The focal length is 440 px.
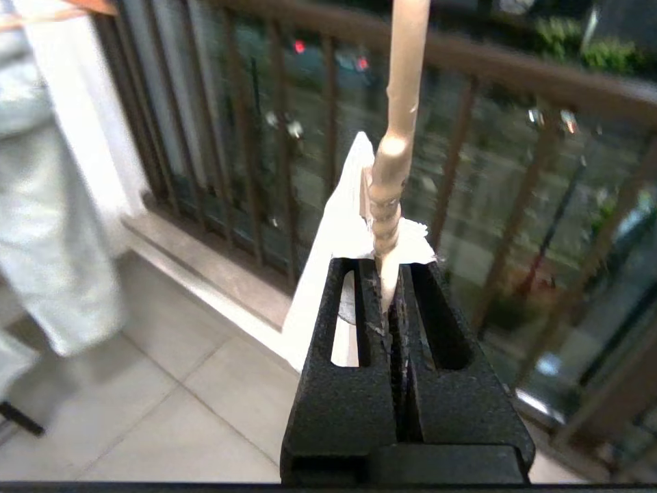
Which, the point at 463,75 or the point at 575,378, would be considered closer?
the point at 463,75

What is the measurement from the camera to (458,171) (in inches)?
29.91

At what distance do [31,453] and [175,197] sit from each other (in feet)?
2.95

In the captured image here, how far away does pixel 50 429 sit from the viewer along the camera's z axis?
55.66 inches

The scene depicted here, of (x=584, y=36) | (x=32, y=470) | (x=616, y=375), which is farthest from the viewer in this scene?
(x=32, y=470)

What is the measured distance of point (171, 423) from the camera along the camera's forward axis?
1.38m

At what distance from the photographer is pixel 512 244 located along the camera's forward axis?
76.3 centimetres

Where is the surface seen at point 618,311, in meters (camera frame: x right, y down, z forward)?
(0.474, 0.106, 0.708)

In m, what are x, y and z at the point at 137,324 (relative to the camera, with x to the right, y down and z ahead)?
(-0.699, 0.284, 1.638)

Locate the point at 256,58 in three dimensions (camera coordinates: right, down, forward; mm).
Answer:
(-144, -378, 899)

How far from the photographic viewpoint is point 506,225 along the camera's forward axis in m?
0.74

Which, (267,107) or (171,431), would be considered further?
(171,431)

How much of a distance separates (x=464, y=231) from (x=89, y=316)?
902mm

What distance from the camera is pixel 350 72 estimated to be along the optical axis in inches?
30.79

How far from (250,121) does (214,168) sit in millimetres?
258

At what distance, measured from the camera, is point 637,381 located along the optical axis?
731mm

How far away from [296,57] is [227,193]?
0.55m

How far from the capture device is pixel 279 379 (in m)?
1.42

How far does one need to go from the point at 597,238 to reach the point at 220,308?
1.20 m

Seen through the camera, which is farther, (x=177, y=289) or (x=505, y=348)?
(x=177, y=289)

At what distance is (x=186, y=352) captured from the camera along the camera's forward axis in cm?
153.3

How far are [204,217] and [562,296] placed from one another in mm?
1089

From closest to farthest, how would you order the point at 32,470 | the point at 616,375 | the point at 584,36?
1. the point at 584,36
2. the point at 616,375
3. the point at 32,470
